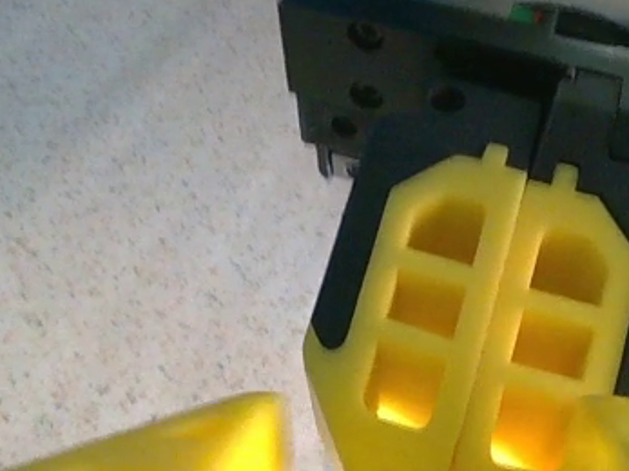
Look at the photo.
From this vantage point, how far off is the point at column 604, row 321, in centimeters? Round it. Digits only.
10
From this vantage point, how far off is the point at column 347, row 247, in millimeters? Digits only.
108
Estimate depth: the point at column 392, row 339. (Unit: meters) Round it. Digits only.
0.10
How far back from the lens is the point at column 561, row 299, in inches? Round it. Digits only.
4
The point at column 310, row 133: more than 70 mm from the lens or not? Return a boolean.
True
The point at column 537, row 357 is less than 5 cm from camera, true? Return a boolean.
False
